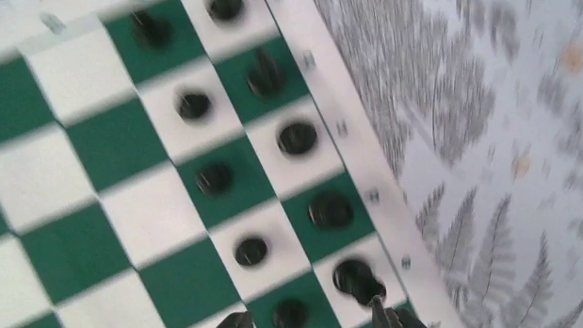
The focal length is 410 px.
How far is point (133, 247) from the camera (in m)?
0.187
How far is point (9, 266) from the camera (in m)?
0.179
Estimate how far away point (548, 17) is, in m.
0.219
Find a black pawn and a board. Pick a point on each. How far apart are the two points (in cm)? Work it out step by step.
Black pawn: at (288, 317), depth ≈ 19.0 cm
Board: at (81, 277), depth ≈ 18.3 cm
Difference in the image plane ≈ 9.6 cm
Depth difference = 19.0 - 18.3 = 0.7 cm
Total distance = sqrt(difference in the image plane^2 + depth difference^2) = sqrt(9.6^2 + 0.7^2) = 9.6 cm
